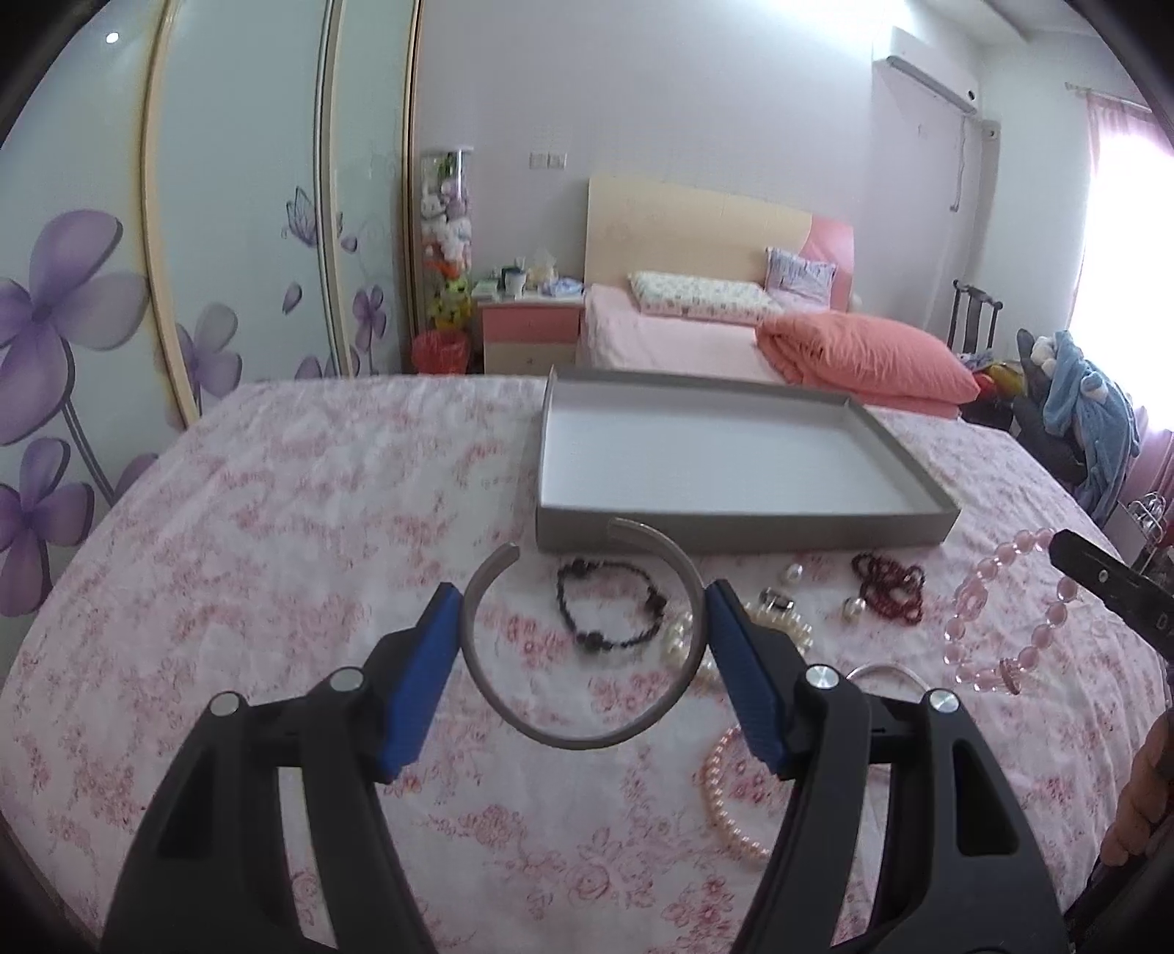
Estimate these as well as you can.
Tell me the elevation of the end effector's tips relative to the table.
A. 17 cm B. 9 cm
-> B.
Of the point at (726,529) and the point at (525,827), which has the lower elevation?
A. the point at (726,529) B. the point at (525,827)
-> B.
